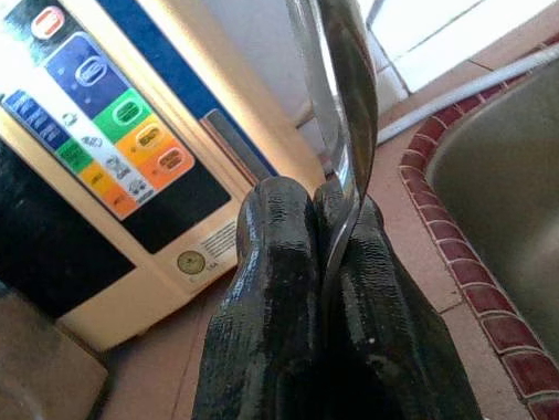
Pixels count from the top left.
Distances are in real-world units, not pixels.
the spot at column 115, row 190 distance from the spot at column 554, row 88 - 0.33 m.
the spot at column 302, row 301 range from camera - 0.06 m.
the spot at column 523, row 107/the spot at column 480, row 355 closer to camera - The spot at column 480, row 355.
